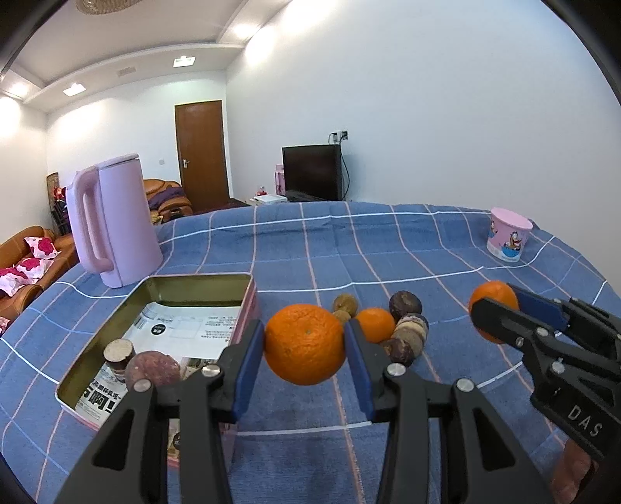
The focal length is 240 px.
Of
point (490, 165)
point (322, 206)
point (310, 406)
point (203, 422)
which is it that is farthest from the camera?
point (490, 165)

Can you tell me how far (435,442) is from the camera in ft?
0.370

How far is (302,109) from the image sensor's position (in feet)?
6.081

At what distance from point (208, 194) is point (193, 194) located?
0.957 ft

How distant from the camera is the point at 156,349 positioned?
8.01 inches

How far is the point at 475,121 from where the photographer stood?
0.770m

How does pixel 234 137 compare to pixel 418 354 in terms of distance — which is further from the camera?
pixel 234 137

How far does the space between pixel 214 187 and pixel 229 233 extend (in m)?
4.113

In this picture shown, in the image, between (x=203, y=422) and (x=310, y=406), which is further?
(x=310, y=406)

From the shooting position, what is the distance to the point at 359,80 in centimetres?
124.9

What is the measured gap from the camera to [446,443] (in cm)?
5.0

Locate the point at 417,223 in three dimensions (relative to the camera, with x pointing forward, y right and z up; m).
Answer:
(0.423, 0.222, 0.082)

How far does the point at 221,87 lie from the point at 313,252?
15.111ft

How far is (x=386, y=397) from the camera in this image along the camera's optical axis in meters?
0.067

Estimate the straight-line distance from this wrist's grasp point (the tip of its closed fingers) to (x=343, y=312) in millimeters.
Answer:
106

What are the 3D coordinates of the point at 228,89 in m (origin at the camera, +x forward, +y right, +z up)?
(3.225, -1.346, 3.144)

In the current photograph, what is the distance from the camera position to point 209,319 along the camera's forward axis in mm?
250

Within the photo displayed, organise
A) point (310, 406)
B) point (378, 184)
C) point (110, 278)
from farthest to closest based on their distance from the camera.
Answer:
point (378, 184)
point (110, 278)
point (310, 406)

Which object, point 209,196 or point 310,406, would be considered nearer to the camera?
point 310,406

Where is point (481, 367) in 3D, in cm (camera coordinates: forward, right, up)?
(16.1, 16.7, -9.7)

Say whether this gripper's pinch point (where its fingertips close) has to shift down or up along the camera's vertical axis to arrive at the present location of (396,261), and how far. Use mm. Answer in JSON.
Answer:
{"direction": "up", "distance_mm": 41}

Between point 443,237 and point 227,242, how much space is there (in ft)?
1.380

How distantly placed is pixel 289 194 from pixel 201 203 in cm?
254.2

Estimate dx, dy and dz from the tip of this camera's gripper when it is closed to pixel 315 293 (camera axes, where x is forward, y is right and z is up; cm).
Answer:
(16.3, 1.5, 0.0)

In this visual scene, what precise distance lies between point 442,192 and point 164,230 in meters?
1.280

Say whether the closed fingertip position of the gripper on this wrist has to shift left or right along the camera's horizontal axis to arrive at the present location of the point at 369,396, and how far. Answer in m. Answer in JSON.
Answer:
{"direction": "right", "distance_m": 0.022}

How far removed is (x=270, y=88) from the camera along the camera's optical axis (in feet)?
7.109
